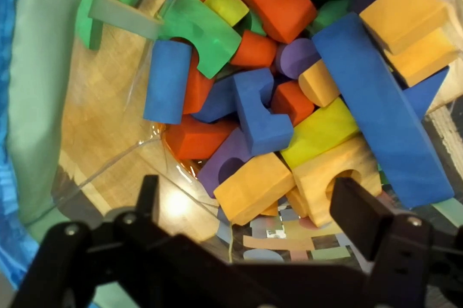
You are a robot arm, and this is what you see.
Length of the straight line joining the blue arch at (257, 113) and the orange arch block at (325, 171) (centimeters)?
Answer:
about 8.4 cm
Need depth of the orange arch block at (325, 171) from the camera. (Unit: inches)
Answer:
about 11.6 in
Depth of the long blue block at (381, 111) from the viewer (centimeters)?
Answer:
about 25.7 cm
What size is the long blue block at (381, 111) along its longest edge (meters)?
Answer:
about 0.166 m
